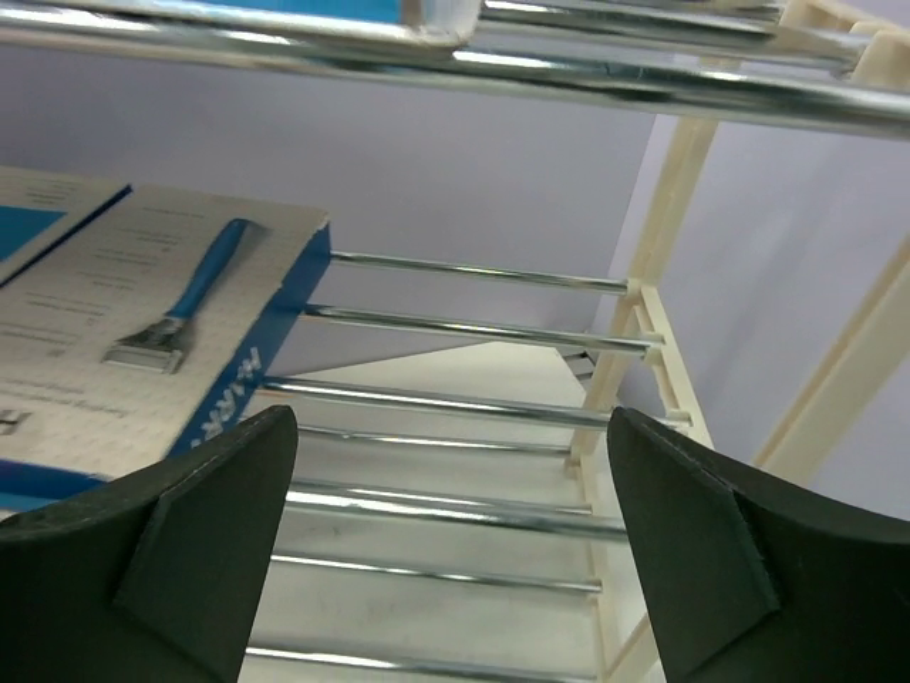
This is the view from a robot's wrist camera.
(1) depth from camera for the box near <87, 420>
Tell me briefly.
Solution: 0.189 m or so.
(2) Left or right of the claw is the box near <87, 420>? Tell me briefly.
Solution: Left, that's it.
